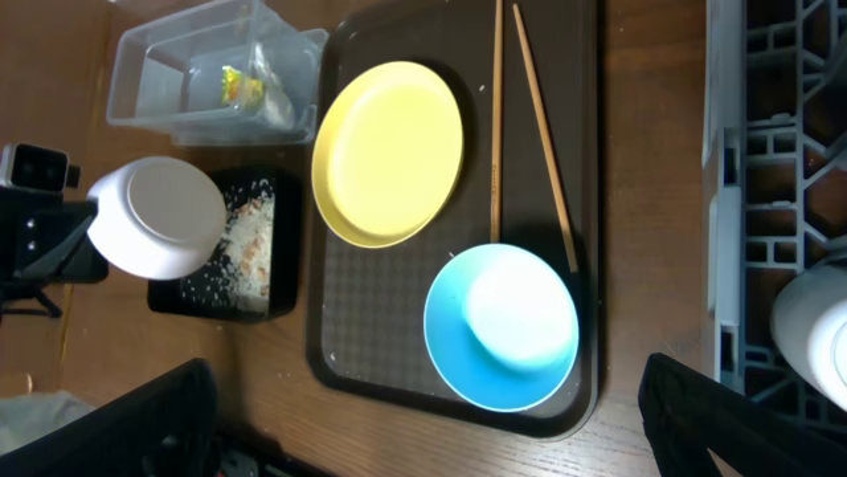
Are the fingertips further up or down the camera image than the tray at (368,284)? down
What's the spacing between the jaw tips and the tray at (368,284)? 13.7 inches
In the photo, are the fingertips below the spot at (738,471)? no
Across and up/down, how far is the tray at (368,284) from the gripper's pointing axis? 2.1 inches to the left, 6.1 inches down
